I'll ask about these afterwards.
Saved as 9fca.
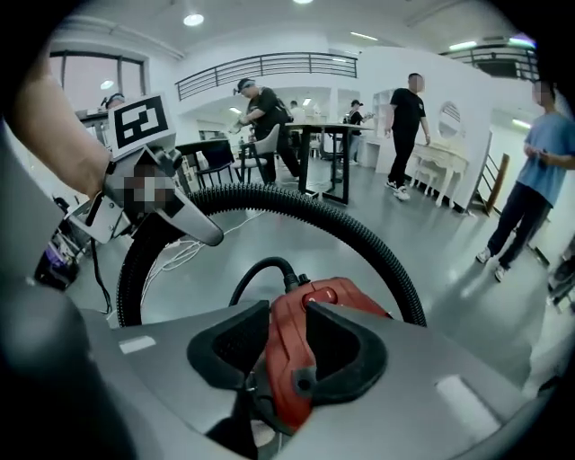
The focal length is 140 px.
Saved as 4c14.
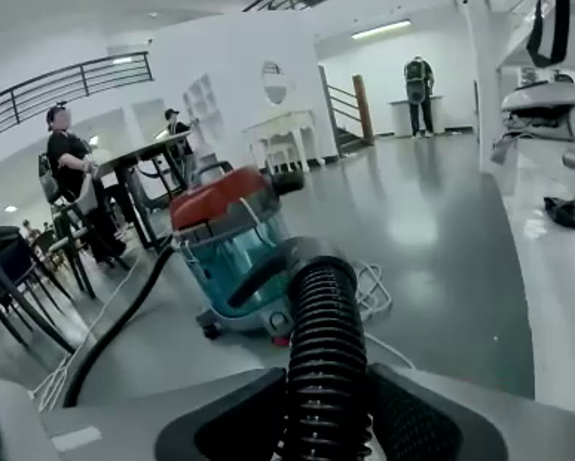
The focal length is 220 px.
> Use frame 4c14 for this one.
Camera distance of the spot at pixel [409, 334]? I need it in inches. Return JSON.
{"value_in": 17.8}
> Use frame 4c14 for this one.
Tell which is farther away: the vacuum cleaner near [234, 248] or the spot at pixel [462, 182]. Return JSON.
{"value": "spot at pixel [462, 182]"}
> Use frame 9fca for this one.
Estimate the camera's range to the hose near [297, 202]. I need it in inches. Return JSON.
{"value_in": 6.7}
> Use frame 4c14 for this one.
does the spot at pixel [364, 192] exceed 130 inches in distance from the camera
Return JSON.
{"value": false}
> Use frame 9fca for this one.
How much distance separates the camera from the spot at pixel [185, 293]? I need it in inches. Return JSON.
{"value_in": 25.4}
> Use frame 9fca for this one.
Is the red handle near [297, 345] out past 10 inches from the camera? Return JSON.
{"value": false}
